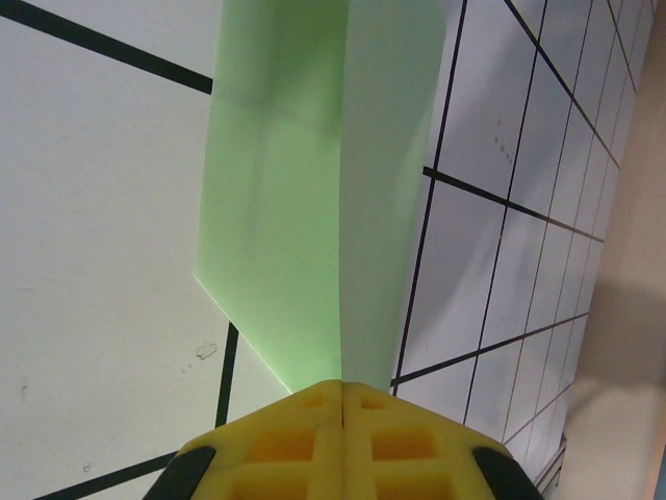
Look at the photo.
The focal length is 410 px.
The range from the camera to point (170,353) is 4.2 in.
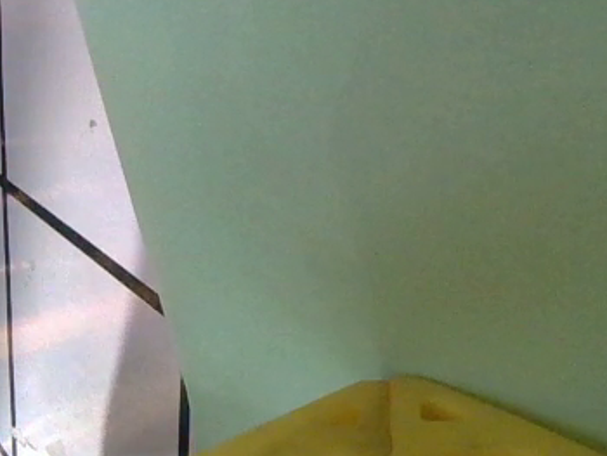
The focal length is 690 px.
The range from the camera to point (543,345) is 3.0 in.
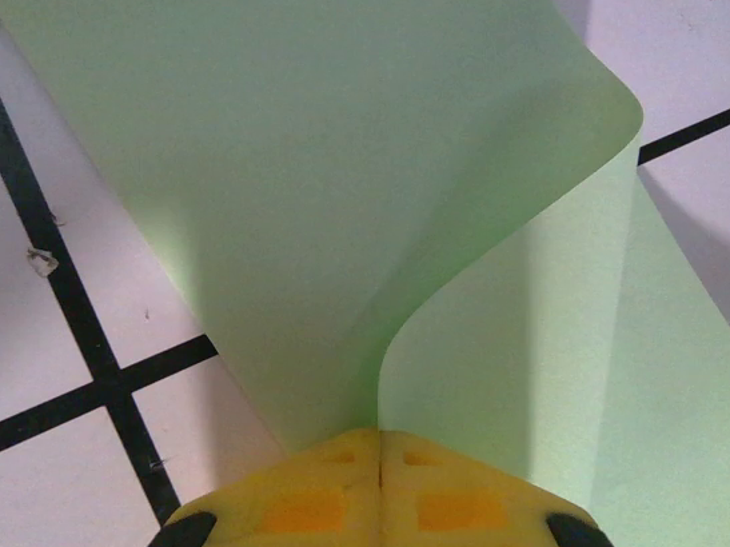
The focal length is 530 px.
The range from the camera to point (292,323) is 3.5 in.
